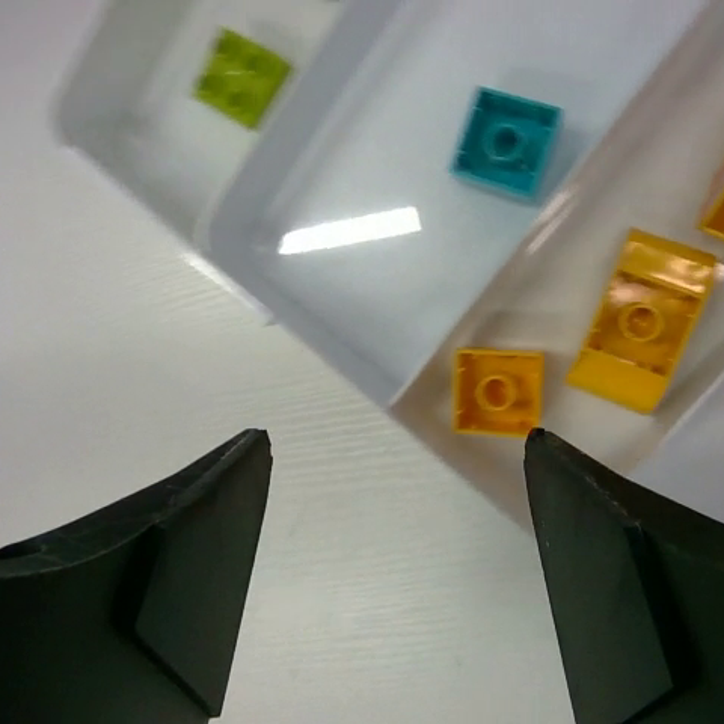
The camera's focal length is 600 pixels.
Which sideways direction, right or left, would not bring the gripper nearer to the lime brick located at [240, 70] as the camera sees it? -> right
For someone facing the camera, would it be right to tell them the lime brick located at [240, 70] is on their right compared to the teal brick located at [507, 142]? -> yes
